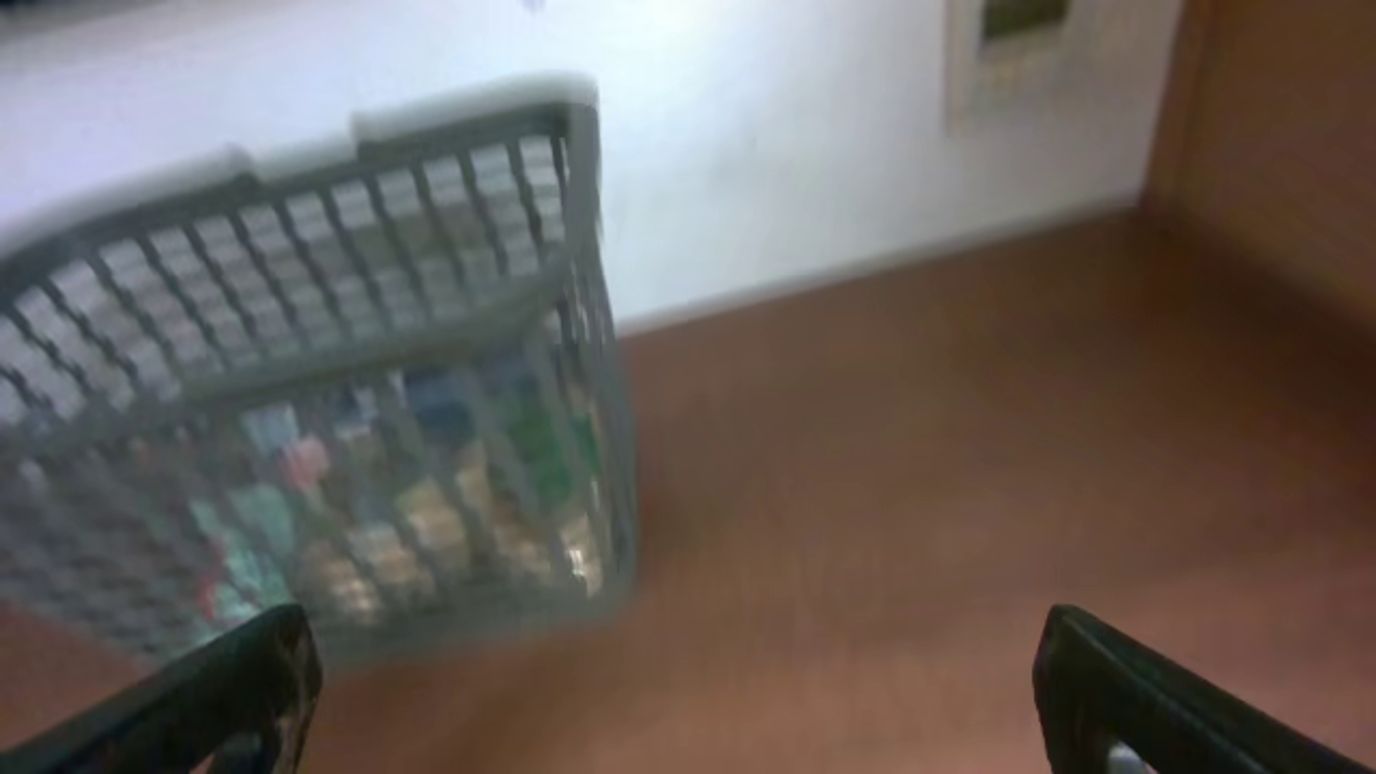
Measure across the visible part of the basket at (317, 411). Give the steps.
Actual size ≈ 35.5 cm
Opposite edges: (278, 163), (331, 657)
Size in pixels = √((331 − 278)² + (657 − 163)²) = 497 px
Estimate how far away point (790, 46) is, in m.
0.597
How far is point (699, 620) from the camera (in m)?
0.456
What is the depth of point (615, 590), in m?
0.470
